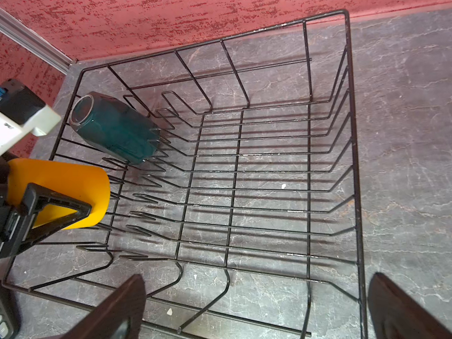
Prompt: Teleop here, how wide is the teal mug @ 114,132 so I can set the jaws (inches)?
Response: 3.0 in

